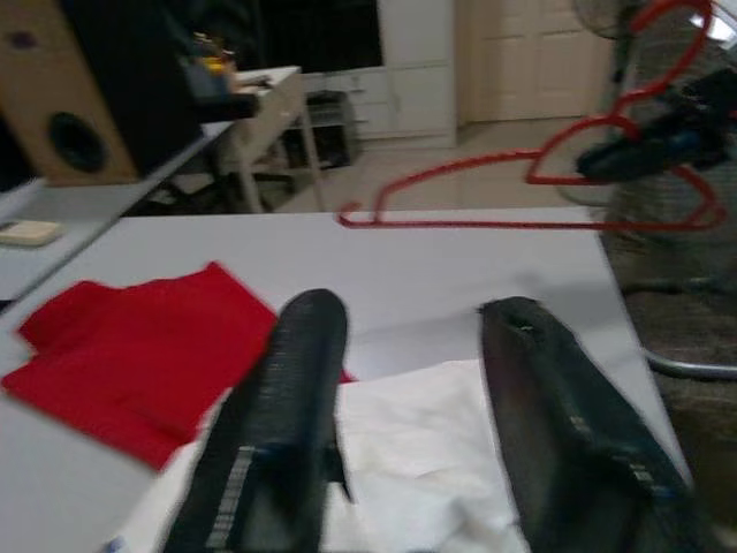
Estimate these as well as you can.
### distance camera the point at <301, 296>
9.6 centimeters, roughly.

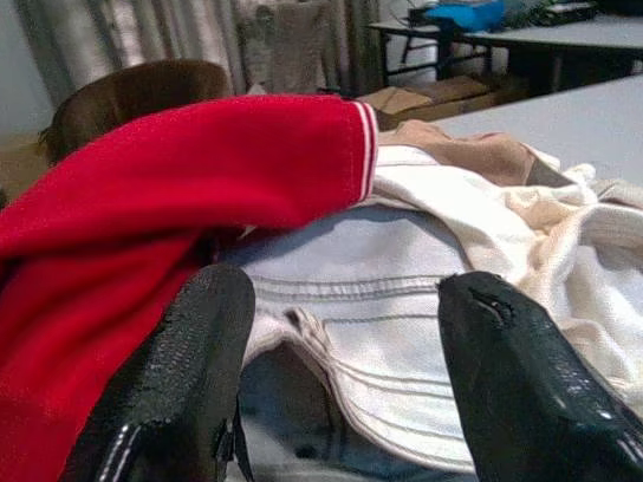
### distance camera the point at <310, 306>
20.4 centimeters, roughly.

